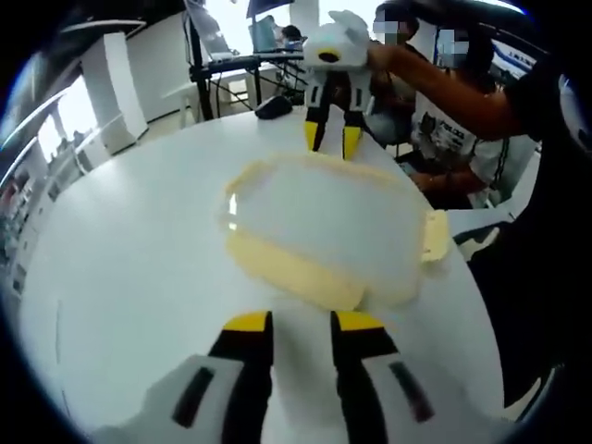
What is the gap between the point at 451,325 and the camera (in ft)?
0.366

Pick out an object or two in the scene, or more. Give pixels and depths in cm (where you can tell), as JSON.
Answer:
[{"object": "person", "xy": [481, 102]}, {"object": "translucent lid", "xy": [324, 217], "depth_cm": 19.2}, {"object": "round white table", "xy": [129, 277]}, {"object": "long latch", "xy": [296, 276], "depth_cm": 15.3}]

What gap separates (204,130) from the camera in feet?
1.182

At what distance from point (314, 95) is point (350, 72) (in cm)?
6.1

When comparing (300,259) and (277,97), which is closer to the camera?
(300,259)

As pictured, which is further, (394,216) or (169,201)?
(169,201)

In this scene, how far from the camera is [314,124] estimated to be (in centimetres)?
23.9

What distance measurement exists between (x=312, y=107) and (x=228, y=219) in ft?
0.601

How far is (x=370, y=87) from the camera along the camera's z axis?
19.7cm

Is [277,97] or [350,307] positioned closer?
[350,307]

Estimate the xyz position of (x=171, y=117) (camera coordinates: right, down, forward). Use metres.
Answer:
(-2.774, -2.241, 3.084)

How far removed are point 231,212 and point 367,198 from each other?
5.92 inches

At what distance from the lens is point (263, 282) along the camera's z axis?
0.492ft

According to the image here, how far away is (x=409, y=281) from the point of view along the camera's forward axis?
14.4cm

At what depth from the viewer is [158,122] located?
10.135ft

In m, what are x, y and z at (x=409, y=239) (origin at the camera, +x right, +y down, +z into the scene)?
(0.109, 0.017, 0.172)

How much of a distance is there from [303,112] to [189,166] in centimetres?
27.6

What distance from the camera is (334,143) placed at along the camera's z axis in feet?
0.950
